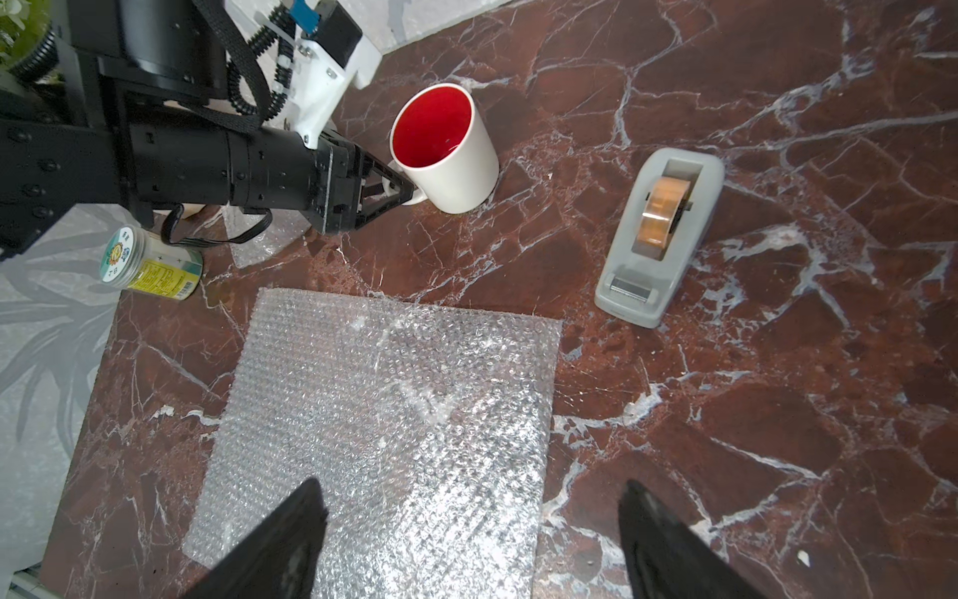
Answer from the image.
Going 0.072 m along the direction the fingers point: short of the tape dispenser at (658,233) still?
Yes.
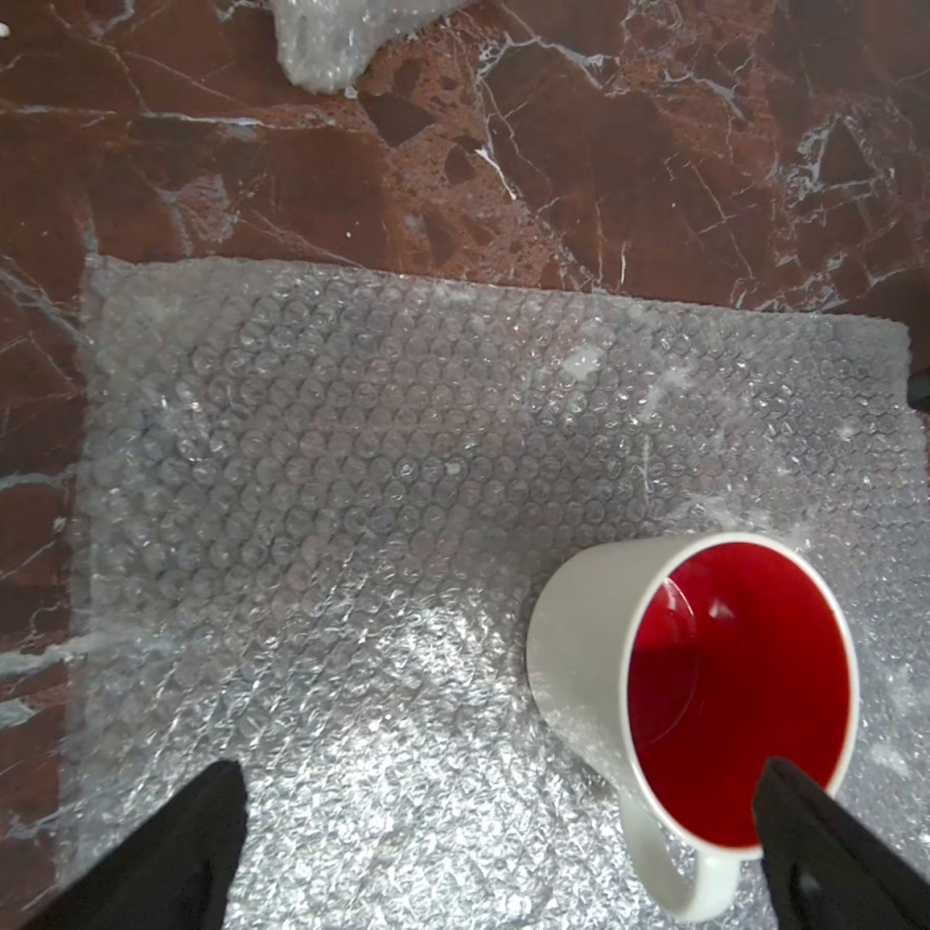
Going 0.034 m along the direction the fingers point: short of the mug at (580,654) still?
Yes.
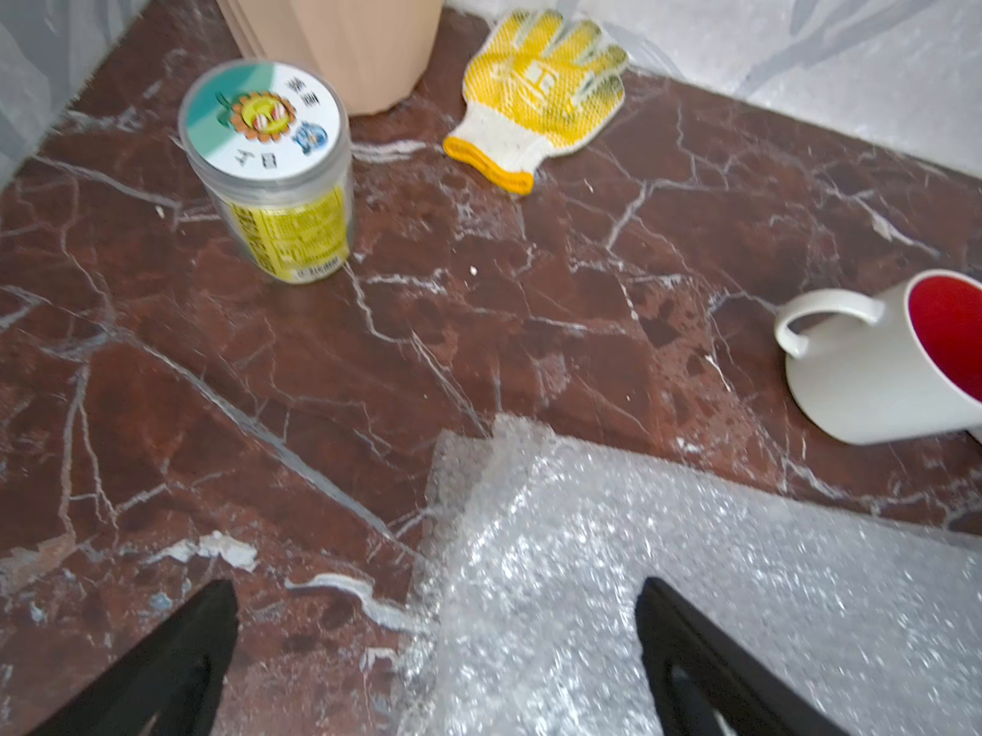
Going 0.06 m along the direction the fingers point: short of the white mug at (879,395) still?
Yes.
